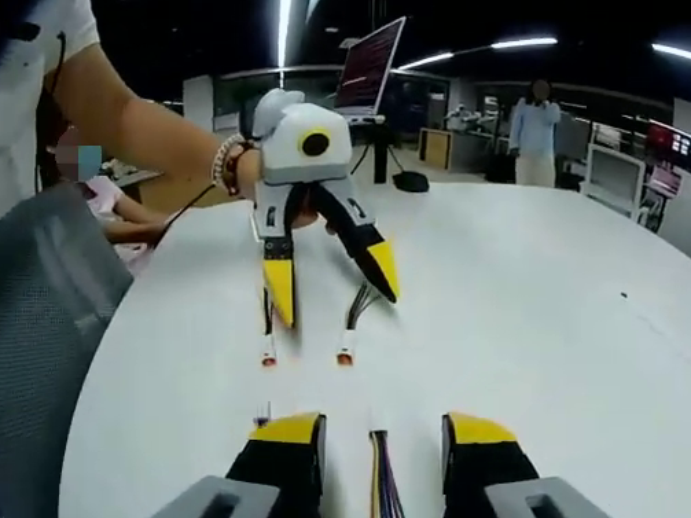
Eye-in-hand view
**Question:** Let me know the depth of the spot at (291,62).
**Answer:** 477.4 centimeters.

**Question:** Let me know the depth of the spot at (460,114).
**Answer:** 455.7 centimeters.

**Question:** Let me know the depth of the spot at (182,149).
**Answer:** 28.0 centimeters.

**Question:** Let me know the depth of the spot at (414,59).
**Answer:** 453.7 centimeters.

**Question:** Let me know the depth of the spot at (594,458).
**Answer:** 9.4 centimeters.

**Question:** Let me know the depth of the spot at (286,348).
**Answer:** 20.4 centimeters.

